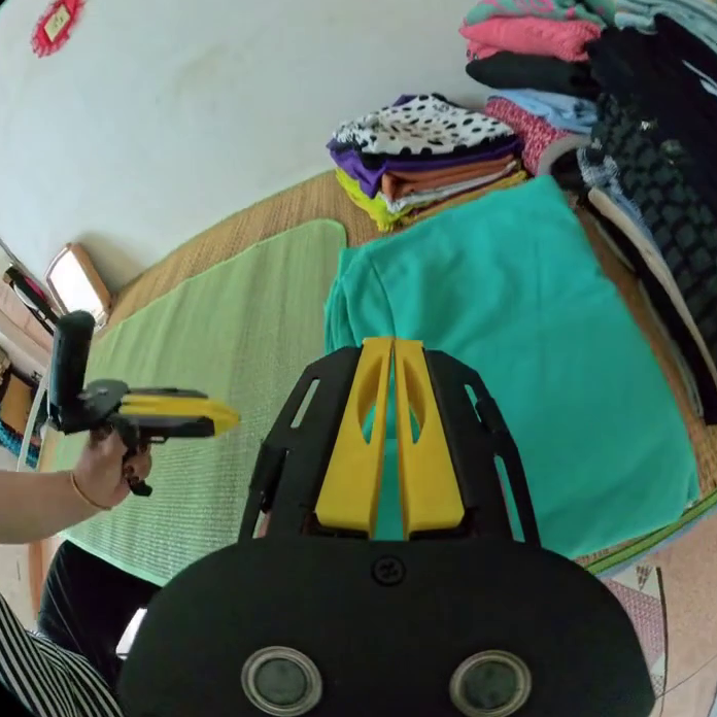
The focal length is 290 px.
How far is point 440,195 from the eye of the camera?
415 mm

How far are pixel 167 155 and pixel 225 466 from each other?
824mm

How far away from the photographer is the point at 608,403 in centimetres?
17.6

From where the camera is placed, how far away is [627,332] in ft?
0.600

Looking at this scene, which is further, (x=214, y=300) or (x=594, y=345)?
(x=214, y=300)

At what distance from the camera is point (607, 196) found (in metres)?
0.246

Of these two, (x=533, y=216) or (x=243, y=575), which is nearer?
(x=243, y=575)

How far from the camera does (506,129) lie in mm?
340

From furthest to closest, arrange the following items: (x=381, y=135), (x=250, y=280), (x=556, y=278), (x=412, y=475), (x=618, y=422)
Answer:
(x=250, y=280) → (x=381, y=135) → (x=556, y=278) → (x=618, y=422) → (x=412, y=475)

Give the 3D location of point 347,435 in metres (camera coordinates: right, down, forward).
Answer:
(-0.003, 0.021, 0.079)

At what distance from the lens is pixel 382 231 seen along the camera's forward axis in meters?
0.477

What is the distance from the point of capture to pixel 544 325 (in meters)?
0.225

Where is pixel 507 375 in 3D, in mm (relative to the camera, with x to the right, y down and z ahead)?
(126, 15, 224)

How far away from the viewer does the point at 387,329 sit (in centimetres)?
28.0

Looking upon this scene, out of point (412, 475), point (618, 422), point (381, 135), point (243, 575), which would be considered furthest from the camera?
point (381, 135)

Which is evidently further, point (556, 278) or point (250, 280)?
point (250, 280)

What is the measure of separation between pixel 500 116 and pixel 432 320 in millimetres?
563

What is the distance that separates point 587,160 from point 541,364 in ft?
1.020

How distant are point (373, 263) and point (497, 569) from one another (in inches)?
11.97

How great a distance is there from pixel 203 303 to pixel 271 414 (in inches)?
16.14

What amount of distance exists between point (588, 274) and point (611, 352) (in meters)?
0.083

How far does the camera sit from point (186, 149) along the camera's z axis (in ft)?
1.955

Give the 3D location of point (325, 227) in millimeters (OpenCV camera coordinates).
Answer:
(-75, -273, 568)
